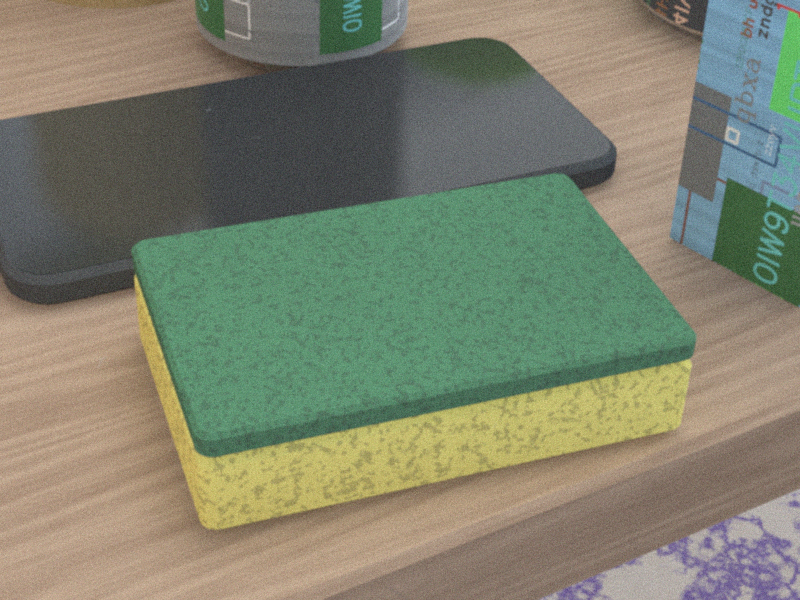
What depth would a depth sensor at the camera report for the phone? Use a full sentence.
The phone has a depth from the camera of 14.7 inches.
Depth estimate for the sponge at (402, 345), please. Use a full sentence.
The sponge at (402, 345) has a depth from the camera of 11.2 inches.
